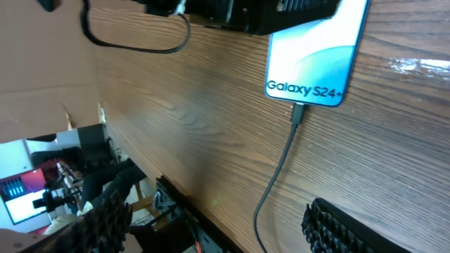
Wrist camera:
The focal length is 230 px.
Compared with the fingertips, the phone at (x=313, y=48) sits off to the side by 0.09 m right.
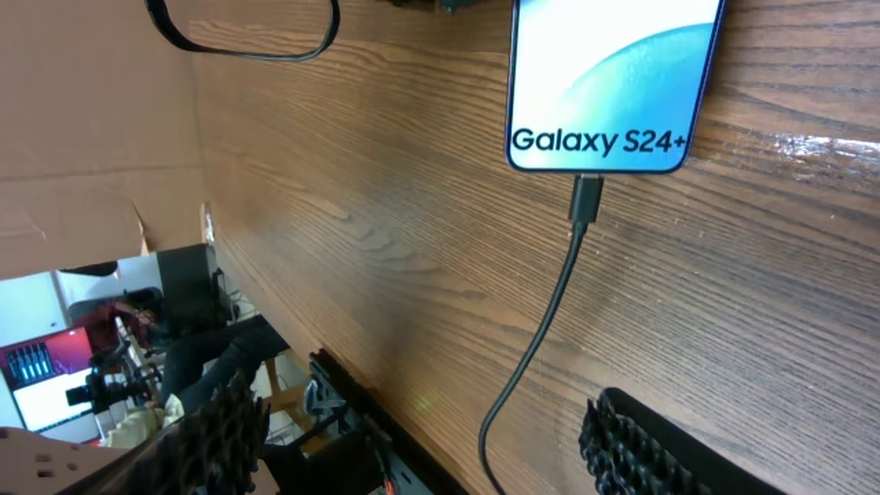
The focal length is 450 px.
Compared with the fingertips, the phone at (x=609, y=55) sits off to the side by 0.07 m right.
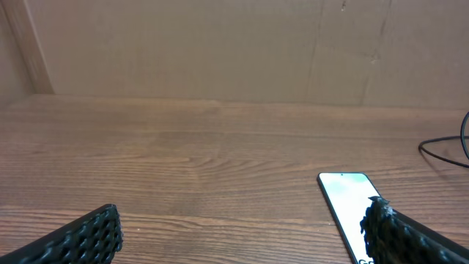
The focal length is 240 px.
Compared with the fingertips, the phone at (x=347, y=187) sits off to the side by 0.16 m right.
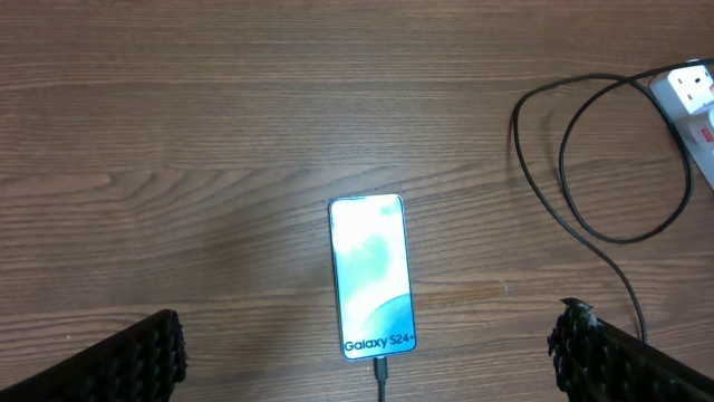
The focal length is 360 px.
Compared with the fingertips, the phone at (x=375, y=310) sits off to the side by 0.02 m right.
